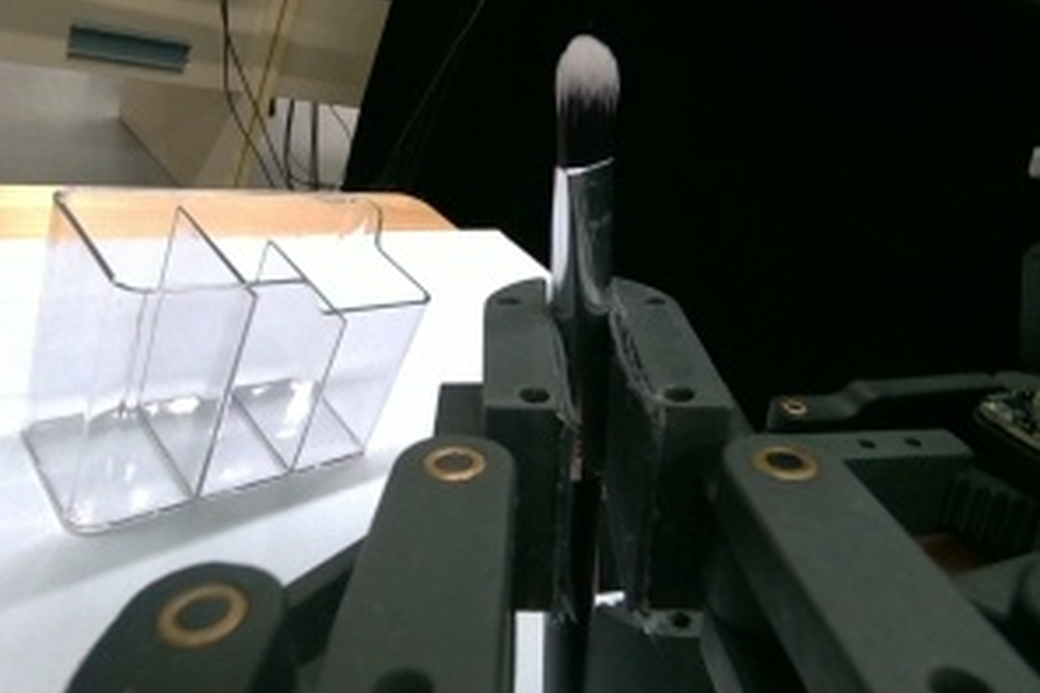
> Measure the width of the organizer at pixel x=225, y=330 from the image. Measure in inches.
5.2in
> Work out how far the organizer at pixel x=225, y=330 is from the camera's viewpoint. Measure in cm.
24.3cm
